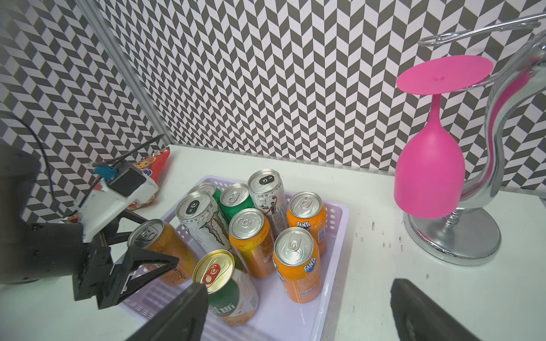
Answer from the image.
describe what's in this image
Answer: A robot gripper is reaching among drink cans in a lilac bin, with a pink stemmed glass hanging upside down from a metal rack on the right.
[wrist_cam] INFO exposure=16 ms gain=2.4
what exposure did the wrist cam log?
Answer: The wrist cam logged an exposure of 16 ms.
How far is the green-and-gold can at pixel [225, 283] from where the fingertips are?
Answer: About 176 millimeters.
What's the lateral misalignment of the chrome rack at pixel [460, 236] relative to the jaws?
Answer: Right 301 millimeters.
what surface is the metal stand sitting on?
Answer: a plain white tabletop
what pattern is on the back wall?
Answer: It has a black, white and grey geometric pattern that looks like zigzagging blocks.
